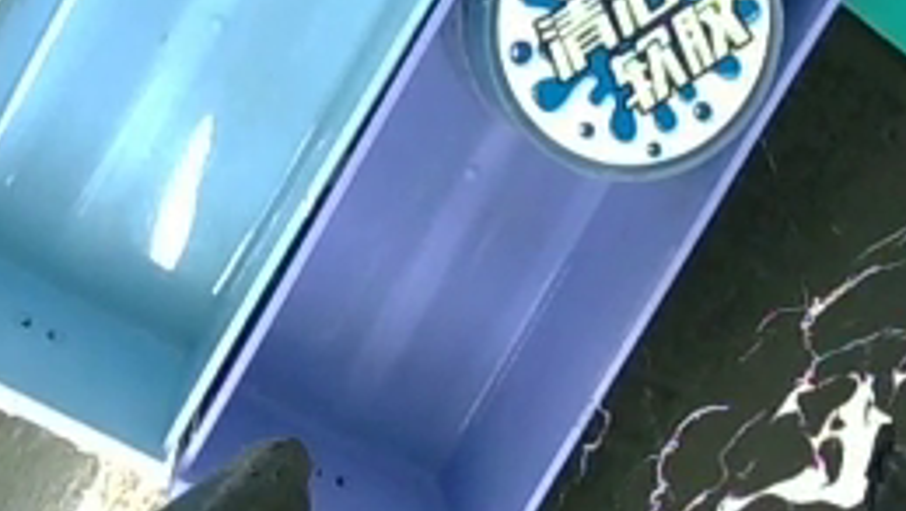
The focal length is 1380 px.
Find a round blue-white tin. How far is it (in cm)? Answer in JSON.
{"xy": [624, 33], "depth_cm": 28.4}
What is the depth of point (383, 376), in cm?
36.3
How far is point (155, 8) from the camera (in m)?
0.332
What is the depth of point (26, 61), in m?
0.326
